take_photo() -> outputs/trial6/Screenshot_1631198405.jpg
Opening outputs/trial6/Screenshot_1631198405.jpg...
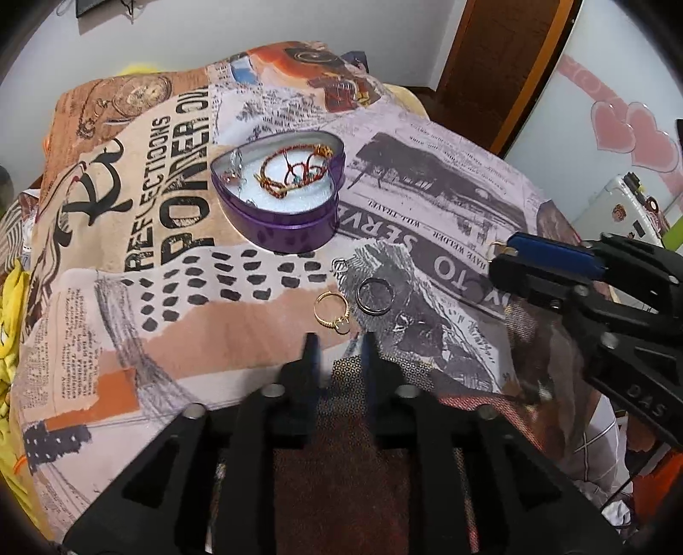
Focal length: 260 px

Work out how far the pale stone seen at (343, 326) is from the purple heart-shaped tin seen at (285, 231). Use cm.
approx. 6.3 centimetres
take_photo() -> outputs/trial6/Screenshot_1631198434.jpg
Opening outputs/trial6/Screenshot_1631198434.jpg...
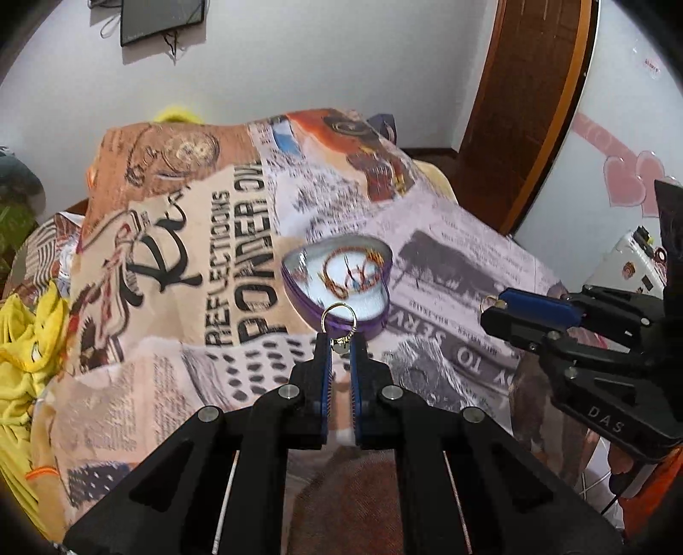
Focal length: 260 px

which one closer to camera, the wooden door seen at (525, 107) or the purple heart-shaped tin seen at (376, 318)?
the purple heart-shaped tin
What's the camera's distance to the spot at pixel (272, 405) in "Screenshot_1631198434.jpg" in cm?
approx. 7.3 centimetres
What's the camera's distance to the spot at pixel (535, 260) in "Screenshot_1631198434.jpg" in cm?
approx. 30.4 centimetres
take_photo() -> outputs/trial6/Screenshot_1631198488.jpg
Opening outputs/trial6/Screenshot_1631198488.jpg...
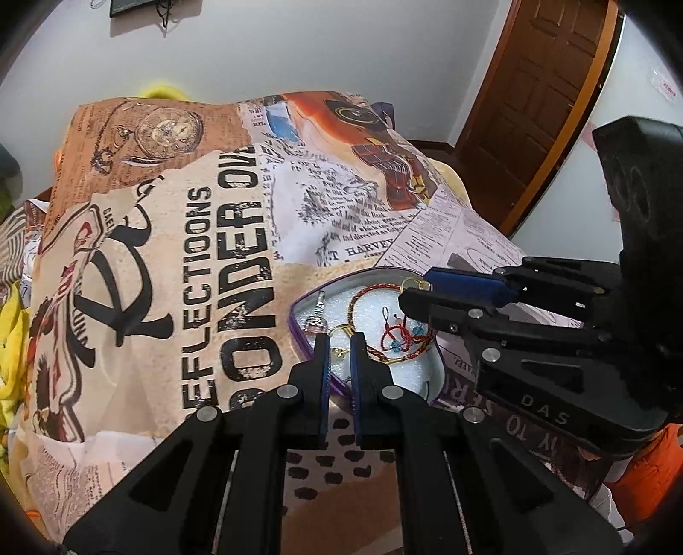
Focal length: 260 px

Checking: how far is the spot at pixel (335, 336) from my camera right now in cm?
approx. 15.6 centimetres
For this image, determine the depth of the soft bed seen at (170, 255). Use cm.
approx. 17.3 centimetres
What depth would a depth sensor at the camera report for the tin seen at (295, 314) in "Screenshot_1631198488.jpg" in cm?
approx. 14.9 centimetres
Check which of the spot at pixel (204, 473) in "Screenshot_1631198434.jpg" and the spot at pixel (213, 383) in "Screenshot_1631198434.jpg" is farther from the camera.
the spot at pixel (213, 383) in "Screenshot_1631198434.jpg"
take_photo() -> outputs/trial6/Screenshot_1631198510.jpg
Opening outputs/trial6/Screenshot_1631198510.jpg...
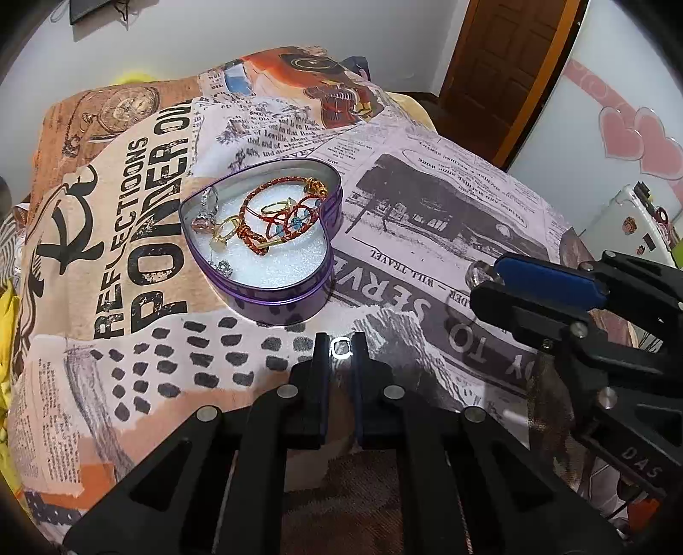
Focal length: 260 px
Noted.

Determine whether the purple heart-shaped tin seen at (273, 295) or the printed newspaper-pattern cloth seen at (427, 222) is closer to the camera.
the purple heart-shaped tin
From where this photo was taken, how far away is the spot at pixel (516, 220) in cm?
approx. 19.0 centimetres
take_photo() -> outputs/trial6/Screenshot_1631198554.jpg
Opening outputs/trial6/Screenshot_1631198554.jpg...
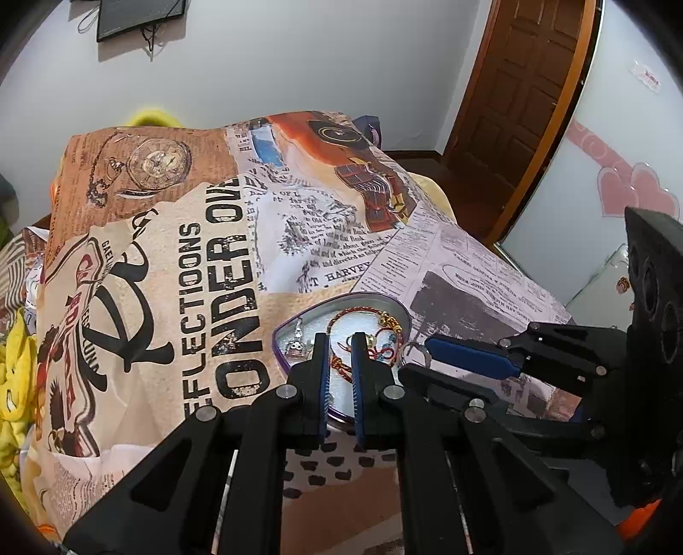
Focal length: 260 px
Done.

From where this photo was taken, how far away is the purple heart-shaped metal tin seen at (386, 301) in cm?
approx. 19.8 centimetres
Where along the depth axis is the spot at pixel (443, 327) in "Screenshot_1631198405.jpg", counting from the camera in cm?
approx. 14.1 centimetres
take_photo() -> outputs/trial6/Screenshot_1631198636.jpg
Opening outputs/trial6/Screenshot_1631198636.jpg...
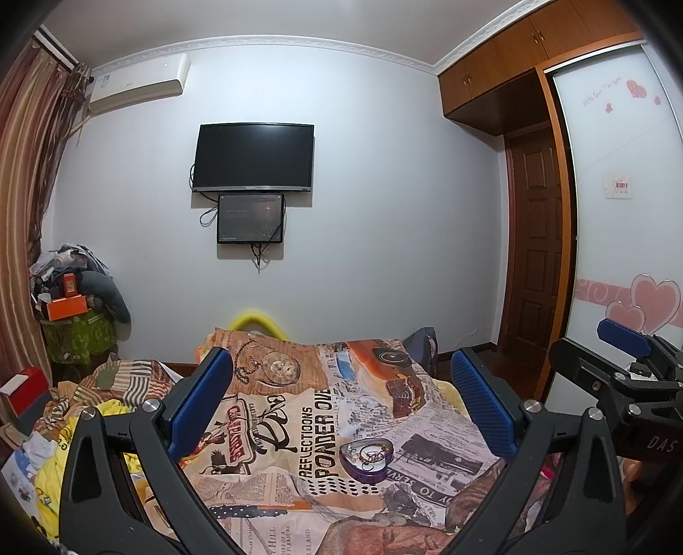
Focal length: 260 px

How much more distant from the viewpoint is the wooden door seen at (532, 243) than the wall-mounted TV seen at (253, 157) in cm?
approx. 31.6 centimetres
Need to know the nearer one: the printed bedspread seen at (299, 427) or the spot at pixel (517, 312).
the printed bedspread seen at (299, 427)
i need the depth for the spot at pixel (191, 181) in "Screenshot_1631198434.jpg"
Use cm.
approx. 37.5 centimetres
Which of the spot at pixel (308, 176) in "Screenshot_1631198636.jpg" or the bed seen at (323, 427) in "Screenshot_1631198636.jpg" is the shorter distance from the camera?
the bed seen at (323, 427) in "Screenshot_1631198636.jpg"
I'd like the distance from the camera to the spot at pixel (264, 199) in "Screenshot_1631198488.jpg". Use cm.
approx. 22.9 centimetres
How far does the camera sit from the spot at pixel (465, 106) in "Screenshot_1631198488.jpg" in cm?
approx. 158.5 centimetres
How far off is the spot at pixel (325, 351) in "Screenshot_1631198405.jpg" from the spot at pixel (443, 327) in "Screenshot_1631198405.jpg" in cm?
approx. 6.8 centimetres
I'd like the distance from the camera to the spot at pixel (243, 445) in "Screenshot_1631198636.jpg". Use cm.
approx. 39.7 centimetres
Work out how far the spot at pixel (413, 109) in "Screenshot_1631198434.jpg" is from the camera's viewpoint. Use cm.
approx. 151.8 centimetres
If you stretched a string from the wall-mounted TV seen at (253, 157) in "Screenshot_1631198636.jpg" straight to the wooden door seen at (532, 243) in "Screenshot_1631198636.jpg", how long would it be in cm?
approx. 211.7 centimetres
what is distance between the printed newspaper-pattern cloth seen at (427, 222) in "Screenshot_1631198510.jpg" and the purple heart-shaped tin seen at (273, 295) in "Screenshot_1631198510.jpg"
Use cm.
approx. 11.7 centimetres
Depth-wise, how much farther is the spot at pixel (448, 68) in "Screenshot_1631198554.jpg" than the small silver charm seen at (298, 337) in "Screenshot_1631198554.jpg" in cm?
approx. 116.1 centimetres
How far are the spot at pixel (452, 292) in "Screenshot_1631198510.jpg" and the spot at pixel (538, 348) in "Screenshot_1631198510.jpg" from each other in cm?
approx. 7.4 centimetres
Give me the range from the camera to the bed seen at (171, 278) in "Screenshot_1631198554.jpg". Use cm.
approx. 19.8 centimetres
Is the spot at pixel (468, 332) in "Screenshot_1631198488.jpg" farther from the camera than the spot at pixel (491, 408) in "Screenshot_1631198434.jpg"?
no
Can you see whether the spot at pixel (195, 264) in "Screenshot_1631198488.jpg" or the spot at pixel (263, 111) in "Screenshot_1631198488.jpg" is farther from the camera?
the spot at pixel (263, 111) in "Screenshot_1631198488.jpg"
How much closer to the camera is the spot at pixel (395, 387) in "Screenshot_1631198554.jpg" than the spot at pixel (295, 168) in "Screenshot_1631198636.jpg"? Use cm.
137.1 centimetres
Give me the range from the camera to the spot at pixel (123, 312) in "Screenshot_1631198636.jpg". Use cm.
approx. 123.1 centimetres
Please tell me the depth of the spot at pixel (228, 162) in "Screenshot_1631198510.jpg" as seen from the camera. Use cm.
approx. 18.4 centimetres
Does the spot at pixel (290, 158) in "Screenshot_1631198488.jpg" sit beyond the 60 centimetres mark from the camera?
no
